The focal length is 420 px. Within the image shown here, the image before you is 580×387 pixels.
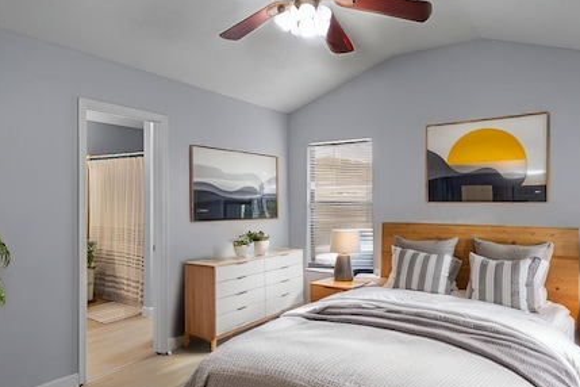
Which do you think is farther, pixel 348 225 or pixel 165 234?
pixel 348 225

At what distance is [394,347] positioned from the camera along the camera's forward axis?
204 centimetres

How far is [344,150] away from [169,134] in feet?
6.04

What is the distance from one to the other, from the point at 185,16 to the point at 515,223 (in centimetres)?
312

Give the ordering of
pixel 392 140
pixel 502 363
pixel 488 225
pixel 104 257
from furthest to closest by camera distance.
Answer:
pixel 104 257, pixel 392 140, pixel 488 225, pixel 502 363

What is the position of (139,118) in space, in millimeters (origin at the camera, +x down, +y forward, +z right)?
(-618, 3737, -1227)

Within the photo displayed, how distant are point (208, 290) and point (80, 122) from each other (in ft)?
5.46

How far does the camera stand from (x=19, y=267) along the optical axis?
2.99 metres

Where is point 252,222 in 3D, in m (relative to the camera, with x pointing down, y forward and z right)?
(0.32, 4.72, -0.40)

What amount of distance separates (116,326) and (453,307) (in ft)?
12.0

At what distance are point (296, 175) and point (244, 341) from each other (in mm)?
2994

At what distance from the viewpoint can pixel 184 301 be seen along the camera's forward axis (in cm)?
405

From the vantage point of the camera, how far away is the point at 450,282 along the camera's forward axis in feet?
11.1

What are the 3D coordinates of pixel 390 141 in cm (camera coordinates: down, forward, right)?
(-54, 433, 105)

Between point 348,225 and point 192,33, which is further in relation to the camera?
point 348,225

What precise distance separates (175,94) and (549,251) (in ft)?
11.3

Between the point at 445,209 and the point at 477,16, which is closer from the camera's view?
the point at 477,16

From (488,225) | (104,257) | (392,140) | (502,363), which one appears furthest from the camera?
(104,257)

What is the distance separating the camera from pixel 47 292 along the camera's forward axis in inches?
123

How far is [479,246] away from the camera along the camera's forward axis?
11.1 feet

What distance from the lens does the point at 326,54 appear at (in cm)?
402

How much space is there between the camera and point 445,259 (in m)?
3.29

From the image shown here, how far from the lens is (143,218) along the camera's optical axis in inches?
207
